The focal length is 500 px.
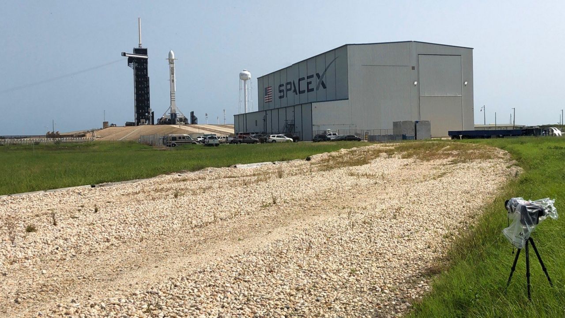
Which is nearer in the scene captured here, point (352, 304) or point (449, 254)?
point (352, 304)

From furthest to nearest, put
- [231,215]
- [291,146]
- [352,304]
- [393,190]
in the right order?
[291,146] → [393,190] → [231,215] → [352,304]

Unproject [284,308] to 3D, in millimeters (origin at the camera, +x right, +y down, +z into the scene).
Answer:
(22, 2099, 7066)

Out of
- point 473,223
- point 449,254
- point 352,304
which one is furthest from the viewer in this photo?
point 473,223

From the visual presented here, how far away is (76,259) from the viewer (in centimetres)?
1040

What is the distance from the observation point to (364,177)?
24062 millimetres

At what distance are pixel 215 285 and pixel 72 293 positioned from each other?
2275 millimetres

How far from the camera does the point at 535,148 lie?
3625 centimetres

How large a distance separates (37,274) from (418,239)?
7.63 m

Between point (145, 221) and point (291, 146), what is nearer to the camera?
point (145, 221)

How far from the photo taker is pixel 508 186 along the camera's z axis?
17672 millimetres

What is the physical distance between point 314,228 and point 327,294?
470 cm

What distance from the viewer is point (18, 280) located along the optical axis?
8.99 meters

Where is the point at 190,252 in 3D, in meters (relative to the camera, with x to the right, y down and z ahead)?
(-1.91, 1.95, 10.49)

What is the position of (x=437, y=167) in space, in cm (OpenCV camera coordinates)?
(884, 49, 2866)

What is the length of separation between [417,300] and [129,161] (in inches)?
1309

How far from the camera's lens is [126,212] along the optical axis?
14.8m

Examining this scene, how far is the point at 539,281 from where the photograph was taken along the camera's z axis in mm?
5961

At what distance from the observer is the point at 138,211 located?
1511 cm

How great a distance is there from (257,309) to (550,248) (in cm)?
450

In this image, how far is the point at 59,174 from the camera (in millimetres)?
26984

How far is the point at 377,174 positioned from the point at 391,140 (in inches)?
1905

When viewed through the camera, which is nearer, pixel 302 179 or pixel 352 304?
pixel 352 304
